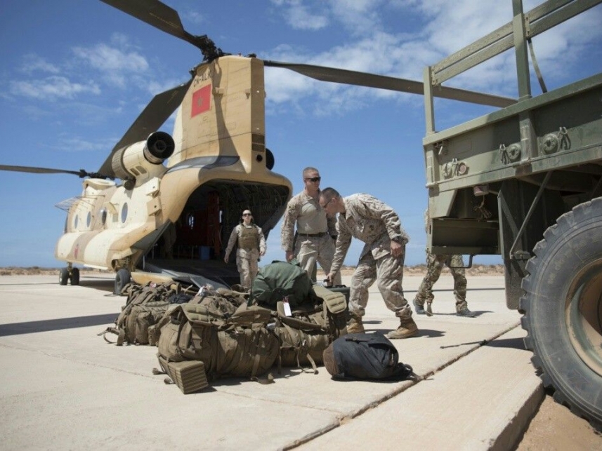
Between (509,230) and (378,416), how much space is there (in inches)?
63.4

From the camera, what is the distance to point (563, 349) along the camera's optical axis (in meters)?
2.34

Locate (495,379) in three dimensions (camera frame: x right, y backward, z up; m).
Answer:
(1.21, -2.83, -0.96)

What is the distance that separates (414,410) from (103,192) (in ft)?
38.9

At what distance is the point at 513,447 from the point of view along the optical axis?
211 centimetres

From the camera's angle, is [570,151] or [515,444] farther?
[570,151]

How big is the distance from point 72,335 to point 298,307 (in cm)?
269

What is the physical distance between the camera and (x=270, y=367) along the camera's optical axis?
3.13m

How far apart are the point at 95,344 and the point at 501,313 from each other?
499 centimetres

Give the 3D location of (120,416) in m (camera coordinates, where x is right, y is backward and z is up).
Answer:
(-0.88, -2.22, -0.93)

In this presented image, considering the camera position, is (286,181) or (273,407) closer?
(273,407)

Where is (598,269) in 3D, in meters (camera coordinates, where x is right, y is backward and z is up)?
(1.48, -2.26, -0.22)

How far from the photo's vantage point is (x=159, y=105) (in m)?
10.7

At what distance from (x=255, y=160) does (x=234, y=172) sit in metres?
0.50

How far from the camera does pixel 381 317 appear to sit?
6150 millimetres

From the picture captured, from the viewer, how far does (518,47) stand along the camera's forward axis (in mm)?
2907

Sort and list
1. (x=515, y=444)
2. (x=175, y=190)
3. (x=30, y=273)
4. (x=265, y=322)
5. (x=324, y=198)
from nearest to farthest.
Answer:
1. (x=515, y=444)
2. (x=265, y=322)
3. (x=324, y=198)
4. (x=175, y=190)
5. (x=30, y=273)

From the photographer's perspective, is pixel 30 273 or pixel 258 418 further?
pixel 30 273

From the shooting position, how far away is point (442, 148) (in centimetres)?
335

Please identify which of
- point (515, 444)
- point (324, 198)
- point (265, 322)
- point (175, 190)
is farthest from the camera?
point (175, 190)

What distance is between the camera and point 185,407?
7.74 feet

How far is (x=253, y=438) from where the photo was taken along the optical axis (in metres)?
1.90

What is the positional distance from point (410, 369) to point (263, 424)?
3.79 feet
